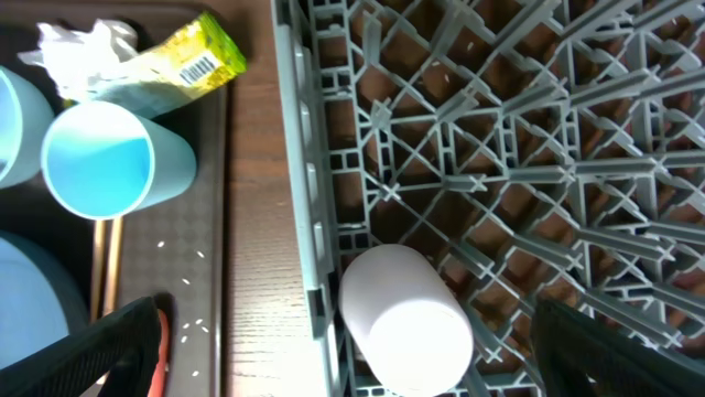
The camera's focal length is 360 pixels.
In which lateral direction, left or right, does the small light-blue bowl @ 25,109 sit relative to the gripper?
Options: right | left
Answer: left
how much further does the gripper need to advance to be level with the small light-blue bowl @ 25,109
Options: 21 cm | 69 cm | 126 cm | 38 cm
Answer: 21 cm
